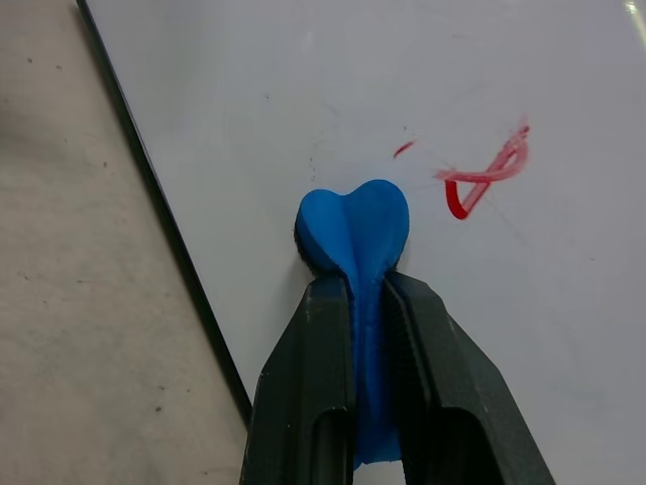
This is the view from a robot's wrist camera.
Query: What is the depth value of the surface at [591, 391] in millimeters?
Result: 91mm
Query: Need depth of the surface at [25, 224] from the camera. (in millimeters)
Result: 125mm
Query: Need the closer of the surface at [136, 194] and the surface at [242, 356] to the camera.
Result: The surface at [242, 356]
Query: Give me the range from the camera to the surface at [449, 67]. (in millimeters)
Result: 111mm
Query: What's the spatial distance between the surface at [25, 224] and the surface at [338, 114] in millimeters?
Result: 105mm
